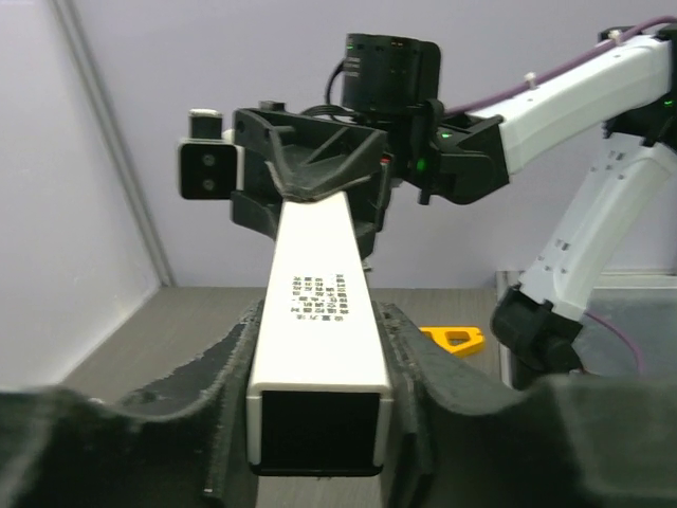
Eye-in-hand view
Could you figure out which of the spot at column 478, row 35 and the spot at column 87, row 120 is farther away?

the spot at column 87, row 120

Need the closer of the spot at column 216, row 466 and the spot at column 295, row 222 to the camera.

the spot at column 216, row 466

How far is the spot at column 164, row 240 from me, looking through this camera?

roughly 100.3 cm

